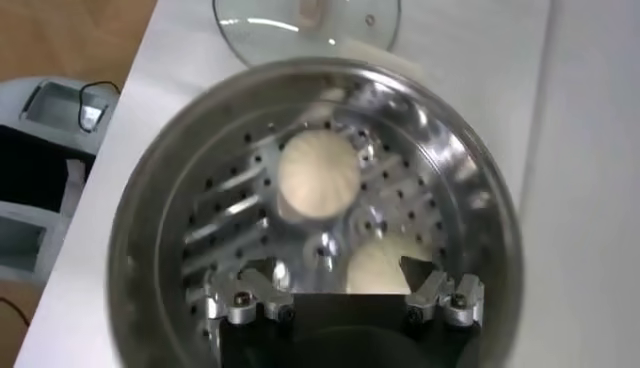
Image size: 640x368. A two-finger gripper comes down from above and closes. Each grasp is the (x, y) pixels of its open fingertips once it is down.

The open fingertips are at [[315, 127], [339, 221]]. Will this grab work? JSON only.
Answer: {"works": true}

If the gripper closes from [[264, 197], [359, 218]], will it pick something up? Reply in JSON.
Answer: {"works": false, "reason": "slips"}

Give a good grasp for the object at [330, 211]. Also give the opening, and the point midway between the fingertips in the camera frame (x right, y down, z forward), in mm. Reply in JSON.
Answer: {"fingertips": [[274, 150], [360, 201]], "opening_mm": 90, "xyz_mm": [-6, -8, 299]}

